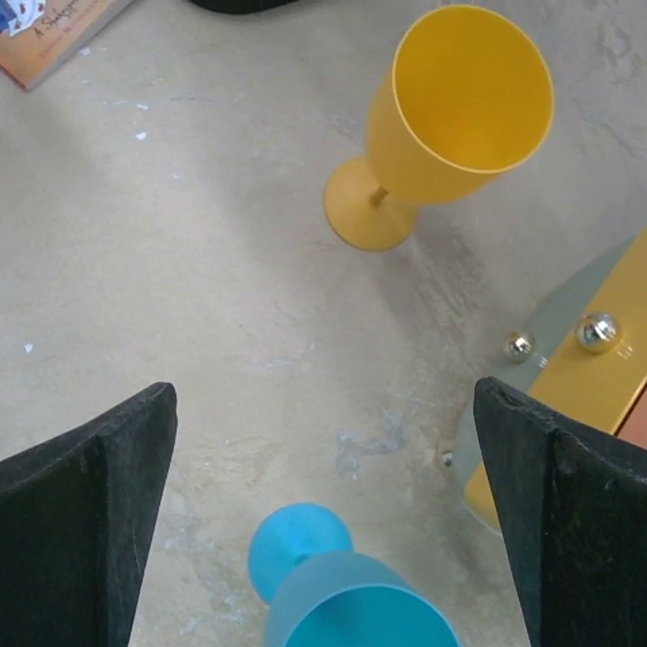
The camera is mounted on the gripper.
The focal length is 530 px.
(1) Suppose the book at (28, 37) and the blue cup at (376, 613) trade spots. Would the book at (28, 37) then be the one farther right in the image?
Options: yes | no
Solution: yes
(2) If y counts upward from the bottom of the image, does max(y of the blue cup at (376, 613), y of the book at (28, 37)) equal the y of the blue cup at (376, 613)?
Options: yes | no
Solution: no
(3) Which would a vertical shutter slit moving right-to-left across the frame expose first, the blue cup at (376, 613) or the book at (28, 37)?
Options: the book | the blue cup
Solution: the blue cup
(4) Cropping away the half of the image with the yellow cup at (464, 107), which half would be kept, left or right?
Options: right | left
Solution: left
